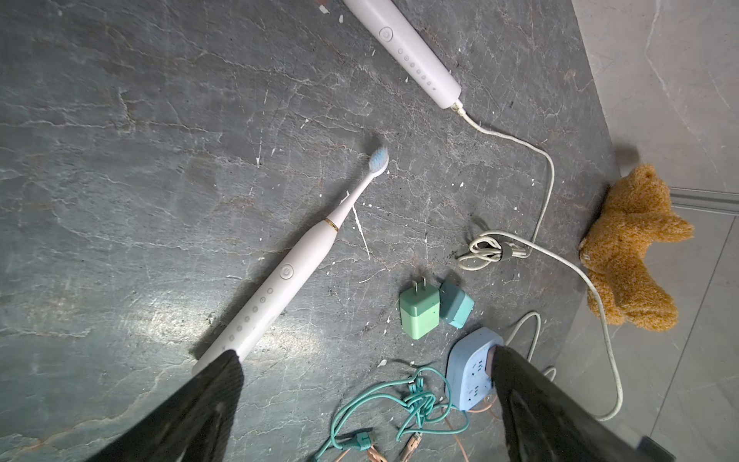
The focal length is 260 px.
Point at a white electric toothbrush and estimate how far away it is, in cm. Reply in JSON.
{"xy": [275, 292], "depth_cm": 18.8}
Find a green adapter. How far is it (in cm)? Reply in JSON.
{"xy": [419, 299], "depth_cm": 27.6}
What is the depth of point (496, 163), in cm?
33.8
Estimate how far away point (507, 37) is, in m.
0.30
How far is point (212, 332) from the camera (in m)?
0.19
